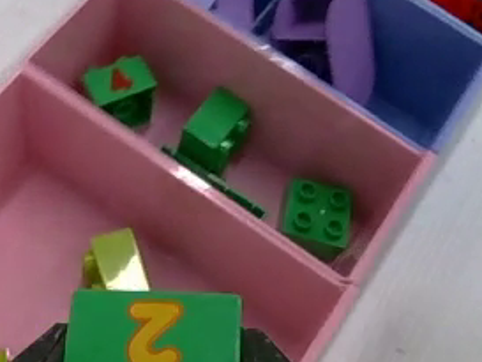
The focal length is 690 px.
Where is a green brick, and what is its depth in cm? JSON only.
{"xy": [315, 221], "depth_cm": 33.6}
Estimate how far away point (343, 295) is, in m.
0.266
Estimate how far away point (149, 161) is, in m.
0.283
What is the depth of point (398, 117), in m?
0.382
